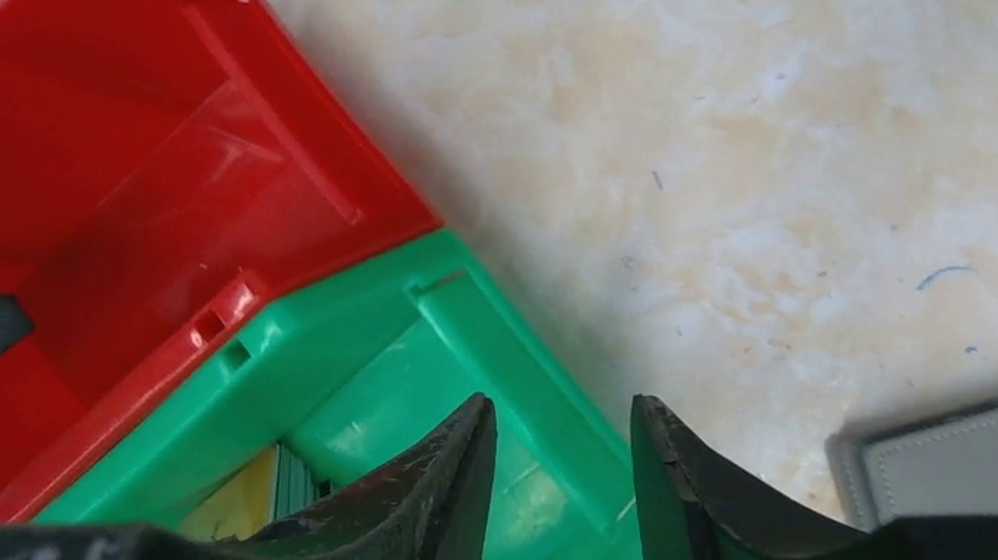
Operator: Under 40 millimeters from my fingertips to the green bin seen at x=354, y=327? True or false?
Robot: false
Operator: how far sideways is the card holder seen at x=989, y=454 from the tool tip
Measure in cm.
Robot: 13.4 centimeters to the right
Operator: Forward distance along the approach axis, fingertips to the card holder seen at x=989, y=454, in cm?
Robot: 1.6 centimeters
